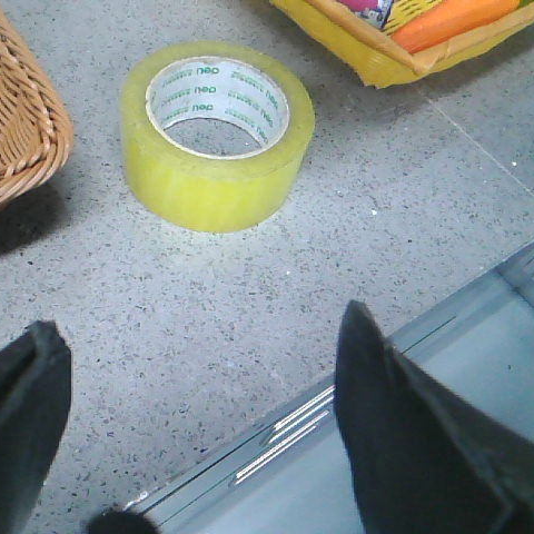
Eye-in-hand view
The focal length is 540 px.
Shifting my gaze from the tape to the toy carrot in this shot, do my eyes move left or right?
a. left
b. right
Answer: b.
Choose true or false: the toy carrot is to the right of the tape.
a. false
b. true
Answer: b.
